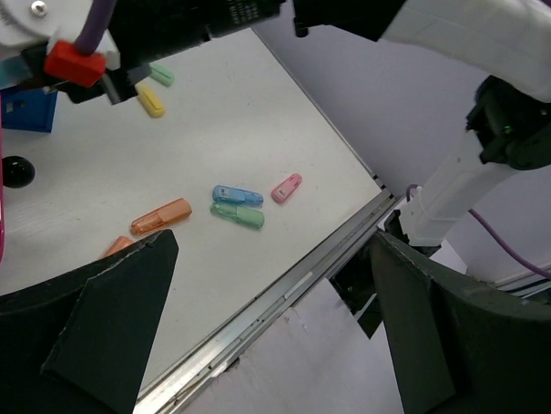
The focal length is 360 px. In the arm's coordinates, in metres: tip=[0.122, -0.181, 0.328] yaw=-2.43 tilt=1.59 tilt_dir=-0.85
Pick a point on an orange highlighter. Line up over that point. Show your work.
Orange highlighter: at (177, 211)
Where the gripper would land: (103, 385)
Error right in the picture ≈ 0.024 m
Error up in the picture ≈ 0.214 m
Picture right, in the arm's axes = (cos(yaw), sin(yaw)) = (cos(-2.43), sin(-2.43)) = (-0.757, -0.653)
Picture up, in the arm's axes = (-sin(yaw), cos(yaw)) = (0.653, -0.757)
Move = error right * picture right + error up * picture up = 0.024 * (-0.757, -0.653) + 0.214 * (0.653, -0.757) = (0.122, -0.178) m
Goal = tip + move = (0.122, -0.181) + (0.122, -0.178) = (0.244, -0.359) m
Distance to move = sqrt(0.122^2 + (-0.178)^2) = 0.216 m
Already lined up (within 0.02 m)? 0.216 >= 0.02, so no
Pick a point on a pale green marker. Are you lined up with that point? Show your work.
Pale green marker: at (248, 217)
Where the gripper would land: (103, 385)
Error right in the picture ≈ 0.129 m
Error up in the picture ≈ 0.246 m
Picture right, in the arm's axes = (cos(yaw), sin(yaw)) = (cos(-2.43), sin(-2.43)) = (-0.757, -0.653)
Picture up, in the arm's axes = (-sin(yaw), cos(yaw)) = (0.653, -0.757)
Move = error right * picture right + error up * picture up = 0.129 * (-0.757, -0.653) + 0.246 * (0.653, -0.757) = (0.063, -0.270) m
Goal = tip + move = (0.122, -0.181) + (0.063, -0.270) = (0.185, -0.451) m
Distance to move = sqrt(0.063^2 + (-0.270)^2) = 0.277 m
Lined up (within 0.02 m)? 0.277 >= 0.02, so no
